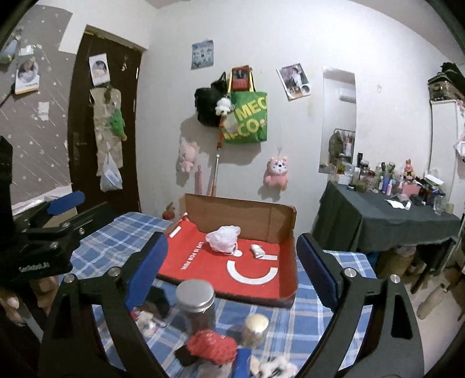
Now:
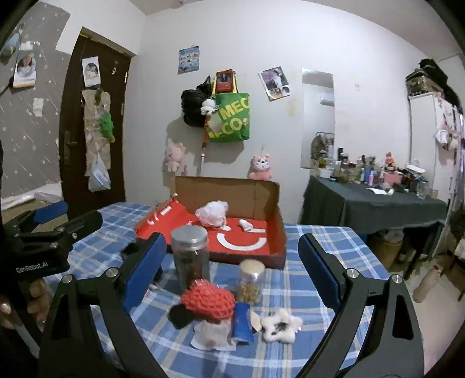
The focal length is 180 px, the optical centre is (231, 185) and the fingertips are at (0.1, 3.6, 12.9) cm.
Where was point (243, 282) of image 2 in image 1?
[246, 332]
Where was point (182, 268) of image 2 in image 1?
[188, 319]
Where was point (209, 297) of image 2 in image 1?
[213, 348]
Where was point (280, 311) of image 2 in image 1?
[279, 358]
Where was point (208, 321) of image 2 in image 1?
[211, 363]
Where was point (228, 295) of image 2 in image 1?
[231, 344]
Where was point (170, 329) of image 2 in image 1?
[176, 366]
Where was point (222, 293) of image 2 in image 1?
[225, 343]
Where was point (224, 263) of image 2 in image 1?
[231, 301]
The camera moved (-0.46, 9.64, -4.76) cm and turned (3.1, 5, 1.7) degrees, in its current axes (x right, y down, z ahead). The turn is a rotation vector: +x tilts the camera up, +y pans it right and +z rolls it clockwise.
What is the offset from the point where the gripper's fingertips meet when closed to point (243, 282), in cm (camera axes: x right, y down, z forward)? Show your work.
Same point in image 1: (246, 332)
Lens distortion: too large to triangulate
Depth by eye ≈ 24.7 cm
Right of the camera ≈ 1.9 cm
Down from the camera ≈ 14.9 cm
From the fingertips = (right, down, depth) - fingertips = (1.9, 14.9, 24.7) - (0.1, 3.6, 12.9) = (1.8, 11.3, 11.8) cm
If I closed now, would that point be between the fingertips? no
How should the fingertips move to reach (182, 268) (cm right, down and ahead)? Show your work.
Same point in image 1: (188, 319)
Lens distortion: too large to triangulate
Depth by eye ≈ 24.6 cm
Right of the camera ≈ -7.5 cm
Down from the camera ≈ 12.6 cm
From the fingertips = (right, down, depth) - fingertips = (-7.5, 12.6, 24.6) - (0.1, 3.6, 12.9) = (-7.6, 9.0, 11.7) cm
If I closed now, would that point be between the fingertips? no
